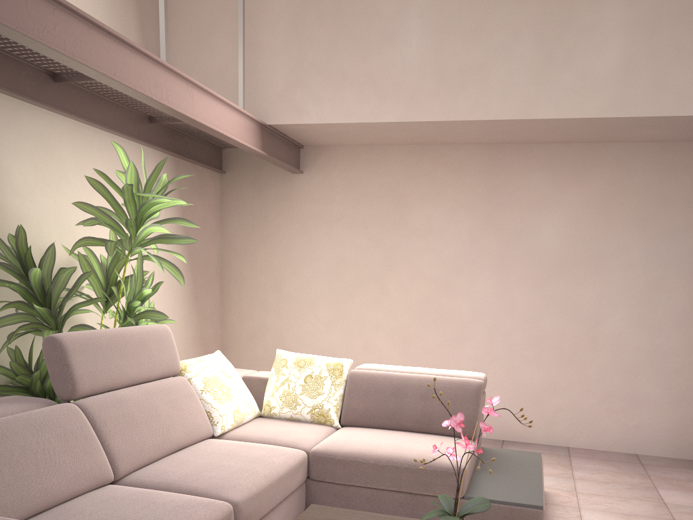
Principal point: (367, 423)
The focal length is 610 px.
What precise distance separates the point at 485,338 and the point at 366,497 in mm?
2304

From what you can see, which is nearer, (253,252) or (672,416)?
(672,416)

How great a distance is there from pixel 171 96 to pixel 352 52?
1432 millimetres

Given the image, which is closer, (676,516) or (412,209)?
(676,516)

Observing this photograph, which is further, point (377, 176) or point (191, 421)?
point (377, 176)

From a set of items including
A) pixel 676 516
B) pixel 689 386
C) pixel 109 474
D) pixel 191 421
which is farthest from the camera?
pixel 689 386

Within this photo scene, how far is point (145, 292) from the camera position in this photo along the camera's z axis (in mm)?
3045

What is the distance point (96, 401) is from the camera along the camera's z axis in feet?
8.14

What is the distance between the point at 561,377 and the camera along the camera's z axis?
4.76 metres

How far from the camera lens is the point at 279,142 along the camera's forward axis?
14.9 feet

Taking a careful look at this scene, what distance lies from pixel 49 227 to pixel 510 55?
2.93 m

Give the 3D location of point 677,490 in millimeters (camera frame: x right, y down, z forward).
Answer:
(1963, 421, 3887)

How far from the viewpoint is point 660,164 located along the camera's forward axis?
4.29 metres

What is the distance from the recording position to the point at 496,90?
3.85 m

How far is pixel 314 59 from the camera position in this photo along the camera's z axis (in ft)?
13.5

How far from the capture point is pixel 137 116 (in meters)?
4.02

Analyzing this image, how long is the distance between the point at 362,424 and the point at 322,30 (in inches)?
105

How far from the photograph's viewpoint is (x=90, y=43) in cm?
262

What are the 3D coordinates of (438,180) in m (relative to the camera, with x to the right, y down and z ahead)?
(0.55, -1.86, 4.70)

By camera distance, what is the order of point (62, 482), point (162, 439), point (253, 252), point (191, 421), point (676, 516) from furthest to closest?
point (253, 252)
point (676, 516)
point (191, 421)
point (162, 439)
point (62, 482)

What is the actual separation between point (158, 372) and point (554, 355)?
3.06 meters

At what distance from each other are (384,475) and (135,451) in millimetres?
1133

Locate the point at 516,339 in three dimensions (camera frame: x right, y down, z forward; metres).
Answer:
(1.17, -0.66, 4.79)
